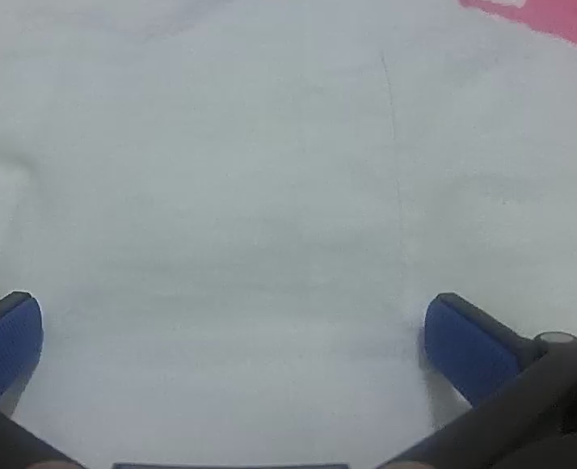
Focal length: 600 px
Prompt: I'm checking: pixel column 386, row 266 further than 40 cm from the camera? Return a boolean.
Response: False

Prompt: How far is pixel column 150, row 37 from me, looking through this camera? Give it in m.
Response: That's 0.226 m.

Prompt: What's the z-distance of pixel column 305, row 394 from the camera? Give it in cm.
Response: Estimated at 13.6 cm.

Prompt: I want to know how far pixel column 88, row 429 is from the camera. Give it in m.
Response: About 0.122 m from the camera.

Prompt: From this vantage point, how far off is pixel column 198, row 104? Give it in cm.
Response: About 20.4 cm from the camera.

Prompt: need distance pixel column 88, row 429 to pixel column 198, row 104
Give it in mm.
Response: That's roughly 121 mm.

